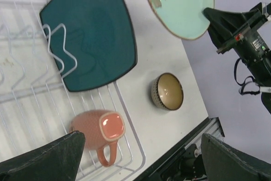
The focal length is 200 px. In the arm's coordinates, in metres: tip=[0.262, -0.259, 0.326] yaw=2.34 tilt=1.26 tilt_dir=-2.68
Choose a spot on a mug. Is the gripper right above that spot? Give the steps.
Mug: at (99, 130)
Going straight down, the gripper lands at: (32, 152)
Error right in the image ≈ 0.064 m
Error up in the image ≈ 0.035 m
Image right, in the arm's axes = (cos(yaw), sin(yaw)) = (cos(2.34), sin(2.34)) = (-0.696, 0.718)
Image up, in the arm's axes = (-sin(yaw), cos(yaw)) = (-0.718, -0.696)
Move = error right × image right + error up × image up = 0.064 × (-0.696, 0.718) + 0.035 × (-0.718, -0.696) = (-0.070, 0.022) m
New position = tip + move = (0.262, -0.259) + (-0.070, 0.022) = (0.192, -0.237) m
Distance to move = √((-0.070)² + 0.022²) = 0.073 m
Lined up (within 0.02 m)? 0.073 ≥ 0.02, so no
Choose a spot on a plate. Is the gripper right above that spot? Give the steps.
Plate: at (90, 44)
Going straight down, the gripper lands at: (32, 152)
Error right in the image ≈ 0.039 m
Error up in the image ≈ 0.189 m
Image right, in the arm's axes = (cos(yaw), sin(yaw)) = (cos(2.34), sin(2.34)) = (-0.696, 0.718)
Image up, in the arm's axes = (-sin(yaw), cos(yaw)) = (-0.718, -0.696)
Move = error right × image right + error up × image up = 0.039 × (-0.696, 0.718) + 0.189 × (-0.718, -0.696) = (-0.163, -0.104) m
New position = tip + move = (0.262, -0.259) + (-0.163, -0.104) = (0.099, -0.363) m
Distance to move = √((-0.163)² + (-0.104)²) = 0.193 m
Lined up (within 0.02 m)? 0.193 ≥ 0.02, so no
